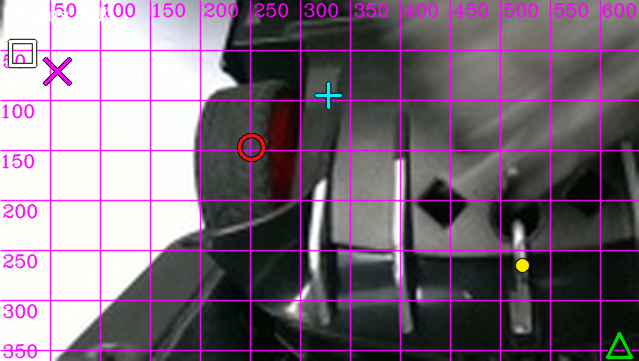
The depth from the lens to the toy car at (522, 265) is 69 mm.
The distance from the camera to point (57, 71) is 147 mm.
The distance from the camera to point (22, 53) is 151 mm.
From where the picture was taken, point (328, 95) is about 80 mm away.
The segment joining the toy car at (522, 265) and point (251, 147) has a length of 31 mm.
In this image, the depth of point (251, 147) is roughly 81 mm.
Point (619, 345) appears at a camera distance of 69 mm.
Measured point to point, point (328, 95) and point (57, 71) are 83 mm apart.
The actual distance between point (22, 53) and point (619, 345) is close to 123 mm.
